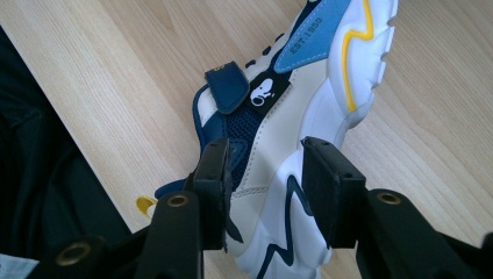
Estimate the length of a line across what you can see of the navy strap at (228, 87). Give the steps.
Physical size ≈ 2.0 cm
Endpoints: (213, 95), (246, 80)
Size in pixels = √((246 − 213)² + (95 − 80)²) = 36 px
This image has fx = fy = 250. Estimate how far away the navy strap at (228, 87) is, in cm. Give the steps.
Distance from the camera = focal length × physical size / size in pixels = 250 × 2.0 / 36 = 13.9 cm
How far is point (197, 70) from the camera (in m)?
0.219
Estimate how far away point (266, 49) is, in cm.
16.1
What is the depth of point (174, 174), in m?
0.205
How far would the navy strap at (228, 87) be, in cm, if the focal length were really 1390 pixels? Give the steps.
Distance from the camera = focal length × physical size / size in pixels = 1390 × 2.0 / 36 = 77.2 cm
